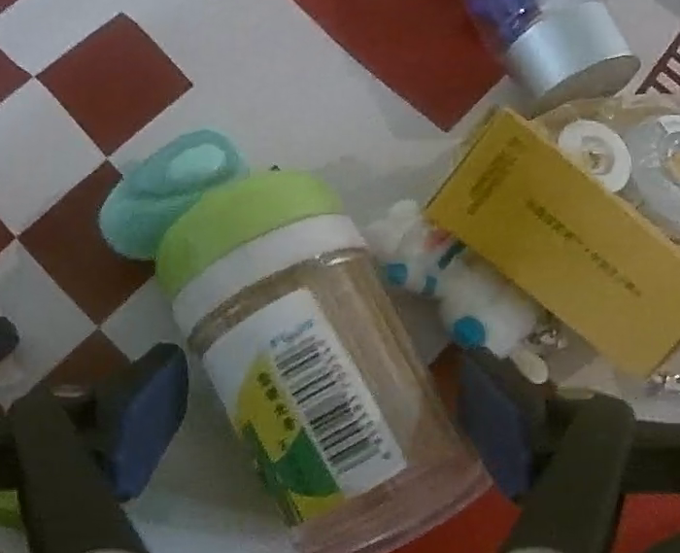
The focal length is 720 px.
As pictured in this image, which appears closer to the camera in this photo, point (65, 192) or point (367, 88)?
point (65, 192)

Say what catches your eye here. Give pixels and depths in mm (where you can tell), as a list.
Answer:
- yellow box (573,248): 158 mm
- clear round container (671,161)
- white plush toy (458,288): 171 mm
- green lid (250,225): 145 mm

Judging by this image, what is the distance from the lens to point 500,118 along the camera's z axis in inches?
6.06

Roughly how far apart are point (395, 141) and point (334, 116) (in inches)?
0.74

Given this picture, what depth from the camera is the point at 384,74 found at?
0.686 ft

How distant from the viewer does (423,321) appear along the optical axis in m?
0.181

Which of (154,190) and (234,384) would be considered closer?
(234,384)

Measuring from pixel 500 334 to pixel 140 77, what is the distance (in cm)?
12.0

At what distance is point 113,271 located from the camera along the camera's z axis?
181 millimetres

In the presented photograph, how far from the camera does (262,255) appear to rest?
142 millimetres

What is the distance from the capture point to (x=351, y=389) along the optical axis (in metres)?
0.131

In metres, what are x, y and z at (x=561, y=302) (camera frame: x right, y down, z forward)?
(0.051, 0.007, 0.161)

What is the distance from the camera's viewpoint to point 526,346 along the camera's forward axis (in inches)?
6.85

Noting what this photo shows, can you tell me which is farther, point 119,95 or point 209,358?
point 119,95

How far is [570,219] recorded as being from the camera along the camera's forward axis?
0.156 metres

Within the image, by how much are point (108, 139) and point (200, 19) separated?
0.047 m

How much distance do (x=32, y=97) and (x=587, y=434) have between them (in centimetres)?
16.6

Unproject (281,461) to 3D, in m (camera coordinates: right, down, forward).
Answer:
(-0.011, 0.034, 0.132)
